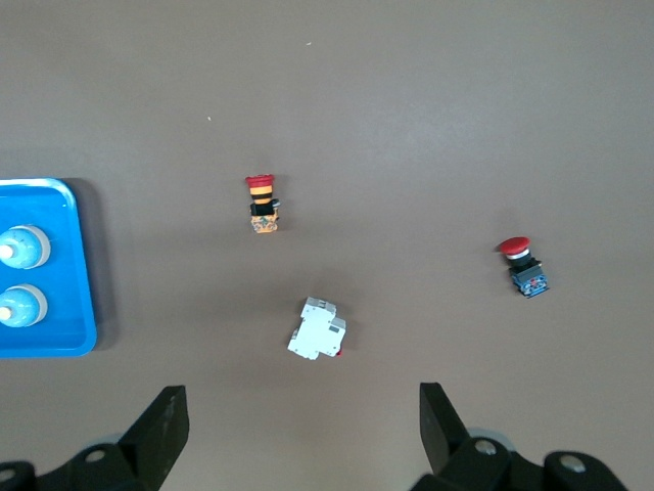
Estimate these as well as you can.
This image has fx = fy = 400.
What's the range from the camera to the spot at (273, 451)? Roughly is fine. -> Approximately 632 millimetres.
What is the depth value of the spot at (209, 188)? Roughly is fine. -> About 559 millimetres.
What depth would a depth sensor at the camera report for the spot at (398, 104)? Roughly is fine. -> Roughly 524 millimetres.
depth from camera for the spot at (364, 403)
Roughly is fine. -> Roughly 607 millimetres.
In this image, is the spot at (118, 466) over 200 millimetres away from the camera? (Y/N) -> N
